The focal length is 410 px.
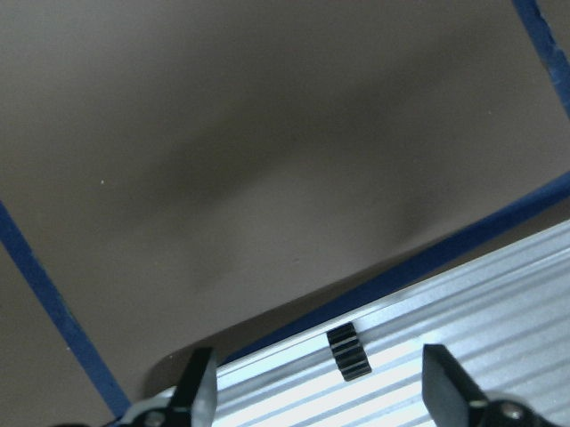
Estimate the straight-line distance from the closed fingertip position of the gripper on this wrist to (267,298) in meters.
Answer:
0.039

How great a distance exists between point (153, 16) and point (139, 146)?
5.5cm

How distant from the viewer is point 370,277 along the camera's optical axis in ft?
0.608

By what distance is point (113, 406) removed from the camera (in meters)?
0.194

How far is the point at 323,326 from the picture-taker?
0.575 ft

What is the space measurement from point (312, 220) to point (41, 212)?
0.120 meters

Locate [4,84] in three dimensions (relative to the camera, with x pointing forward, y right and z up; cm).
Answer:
(17.8, -12.2, 5.6)

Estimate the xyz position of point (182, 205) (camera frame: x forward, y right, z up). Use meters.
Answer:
(0.183, -0.046, 0.004)

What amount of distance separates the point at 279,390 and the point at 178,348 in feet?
0.164

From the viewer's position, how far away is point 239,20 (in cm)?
17.4

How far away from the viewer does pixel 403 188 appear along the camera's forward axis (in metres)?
0.181

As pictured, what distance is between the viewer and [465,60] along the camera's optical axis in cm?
17.4

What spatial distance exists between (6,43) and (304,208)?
146 millimetres

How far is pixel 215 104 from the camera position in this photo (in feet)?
0.583

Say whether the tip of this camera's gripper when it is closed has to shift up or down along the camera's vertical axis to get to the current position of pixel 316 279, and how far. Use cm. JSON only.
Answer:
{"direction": "up", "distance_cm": 2.8}

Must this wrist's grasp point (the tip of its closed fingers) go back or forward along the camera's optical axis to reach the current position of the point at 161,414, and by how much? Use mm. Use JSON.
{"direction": "back", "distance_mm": 54}

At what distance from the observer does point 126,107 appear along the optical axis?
0.585 feet

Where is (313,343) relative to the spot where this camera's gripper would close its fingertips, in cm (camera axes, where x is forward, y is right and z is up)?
(2.6, 0.0, -0.1)

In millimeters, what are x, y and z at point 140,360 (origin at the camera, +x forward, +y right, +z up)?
(191, -68, -68)

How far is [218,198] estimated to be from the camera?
18.2cm

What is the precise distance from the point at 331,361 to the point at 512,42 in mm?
159

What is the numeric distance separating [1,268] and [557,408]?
0.862 ft
